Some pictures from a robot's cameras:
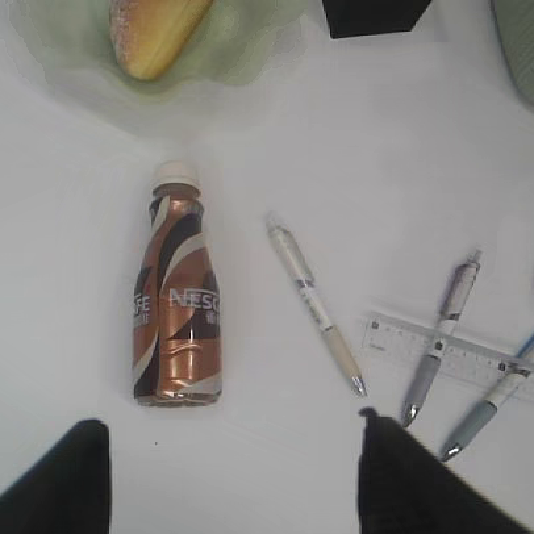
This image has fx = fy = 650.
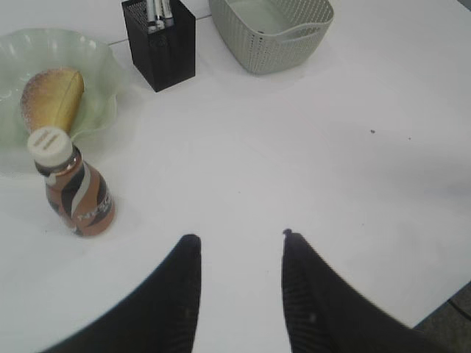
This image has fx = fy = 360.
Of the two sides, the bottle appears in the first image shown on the left.
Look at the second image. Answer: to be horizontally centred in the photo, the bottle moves right.
